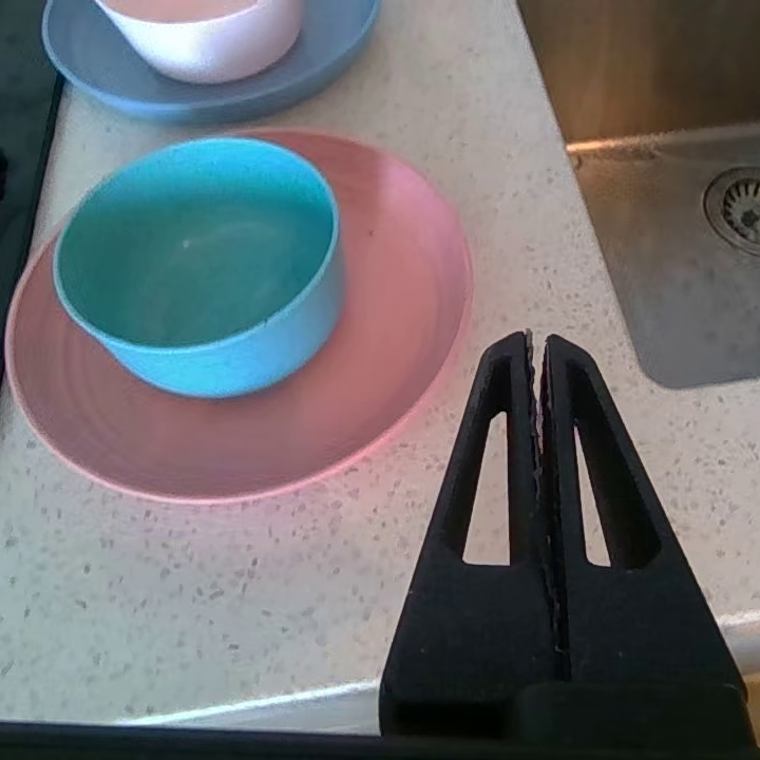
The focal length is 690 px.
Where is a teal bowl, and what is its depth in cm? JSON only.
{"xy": [203, 264], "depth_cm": 32.9}
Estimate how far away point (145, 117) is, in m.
0.375
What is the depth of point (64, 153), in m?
0.384
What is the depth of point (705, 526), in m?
0.282
